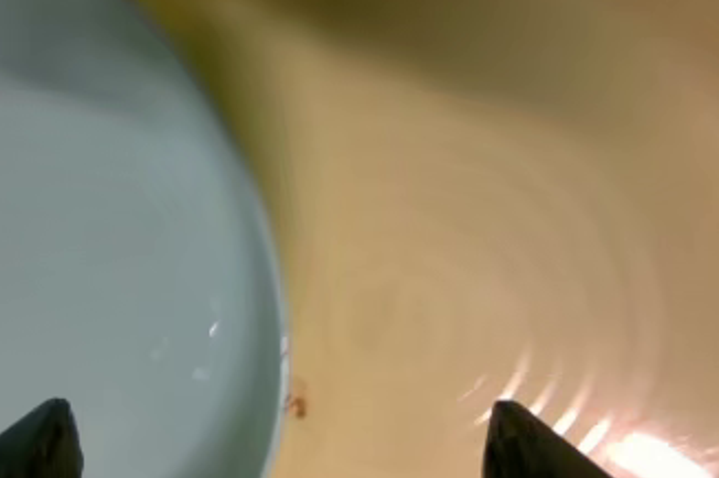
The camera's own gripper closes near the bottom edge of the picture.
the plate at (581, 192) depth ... 16 centimetres
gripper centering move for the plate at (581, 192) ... right by 7 centimetres, up by 1 centimetre
